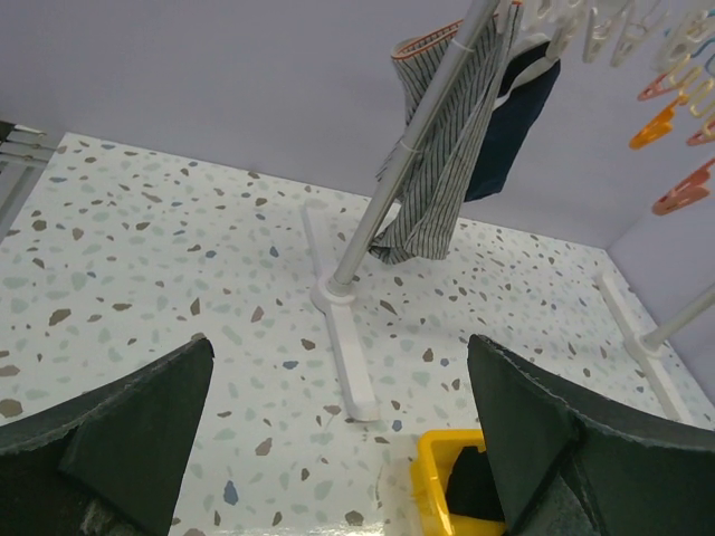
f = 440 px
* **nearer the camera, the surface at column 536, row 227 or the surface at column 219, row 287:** the surface at column 219, row 287
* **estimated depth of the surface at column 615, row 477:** 65 mm
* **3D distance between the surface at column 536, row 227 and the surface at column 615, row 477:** 951 mm
